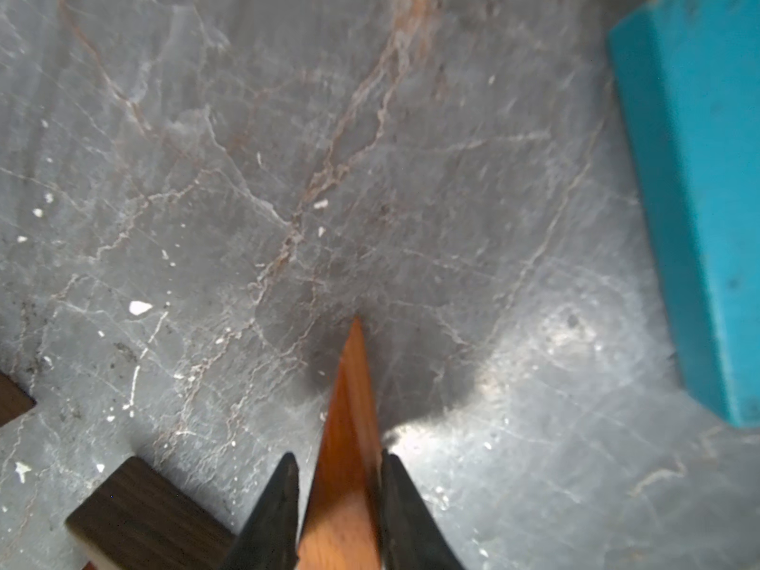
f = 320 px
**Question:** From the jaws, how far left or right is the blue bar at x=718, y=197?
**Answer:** 0.076 meters right

